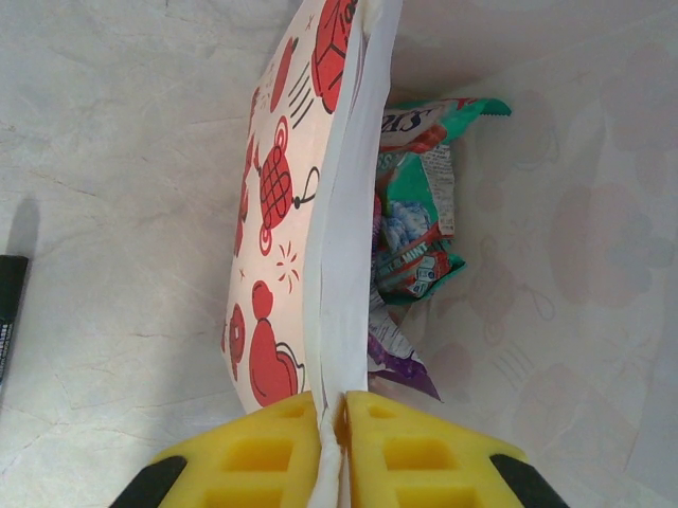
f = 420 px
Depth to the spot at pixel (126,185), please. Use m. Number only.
0.280

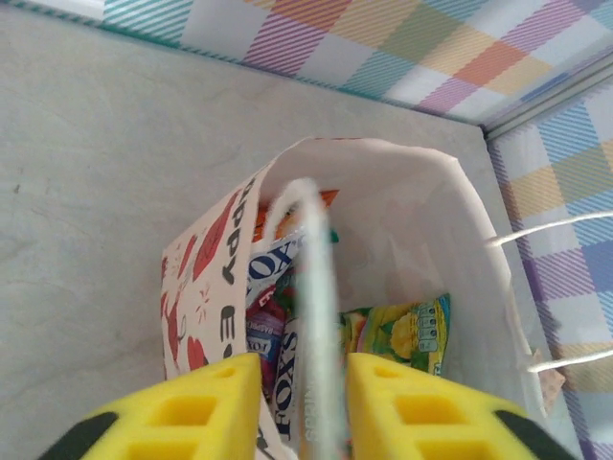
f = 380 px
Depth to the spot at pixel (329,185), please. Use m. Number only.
0.274

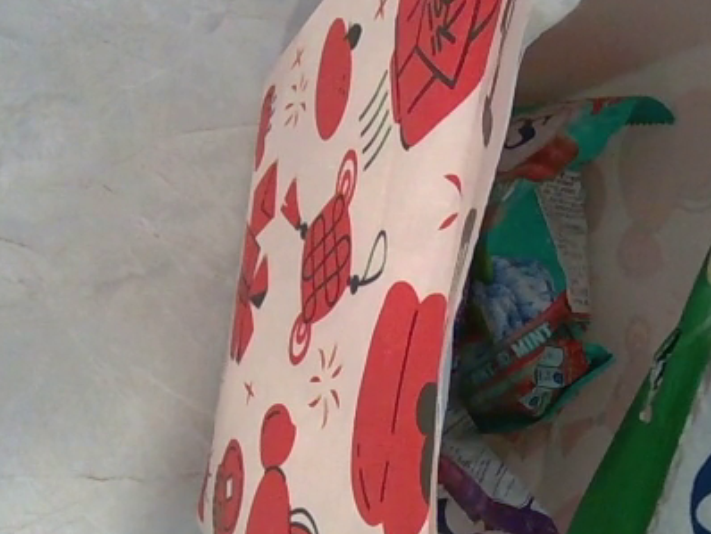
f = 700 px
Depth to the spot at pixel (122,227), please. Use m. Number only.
0.312

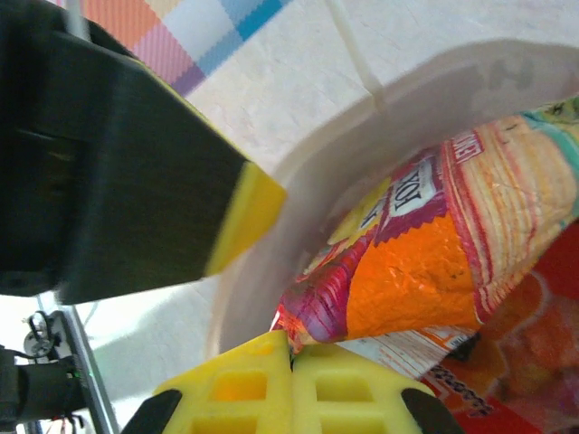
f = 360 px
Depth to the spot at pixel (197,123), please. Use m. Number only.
0.082

